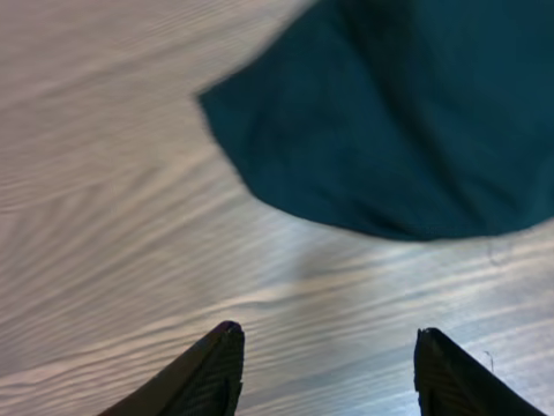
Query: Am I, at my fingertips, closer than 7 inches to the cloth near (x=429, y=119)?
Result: No.
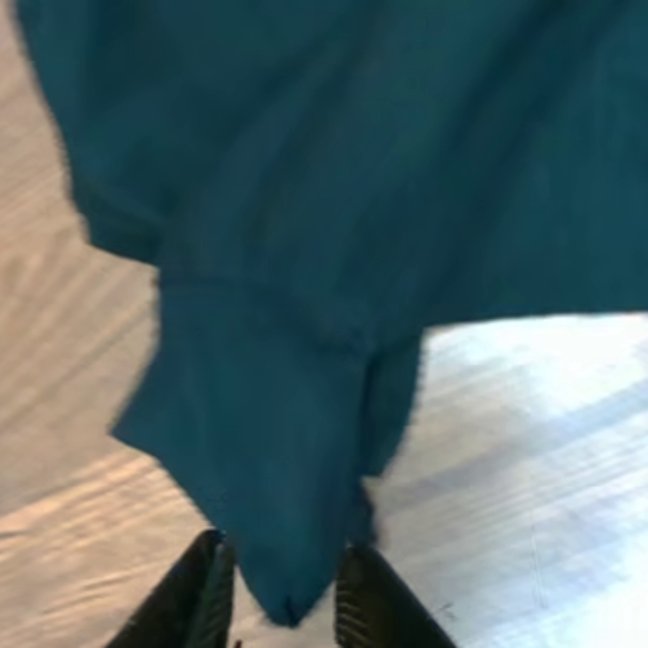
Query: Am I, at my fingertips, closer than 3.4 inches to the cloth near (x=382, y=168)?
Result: No.
